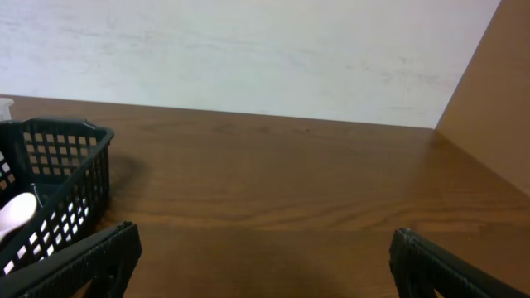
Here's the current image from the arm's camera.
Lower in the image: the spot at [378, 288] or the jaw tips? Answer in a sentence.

The spot at [378, 288] is lower in the image.

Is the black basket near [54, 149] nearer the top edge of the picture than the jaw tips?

Yes.

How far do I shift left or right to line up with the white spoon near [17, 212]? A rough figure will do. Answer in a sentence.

It's 26 cm left.

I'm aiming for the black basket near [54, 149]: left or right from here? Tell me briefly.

Easy: left.

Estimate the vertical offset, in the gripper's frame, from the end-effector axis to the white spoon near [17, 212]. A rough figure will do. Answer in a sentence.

The gripper's vertical error to the white spoon near [17, 212], expressed in its own frame, is 11 cm down.

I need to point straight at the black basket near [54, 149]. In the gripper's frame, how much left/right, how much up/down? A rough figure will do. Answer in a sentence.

It's 27 cm left and 8 cm down in the gripper's frame.

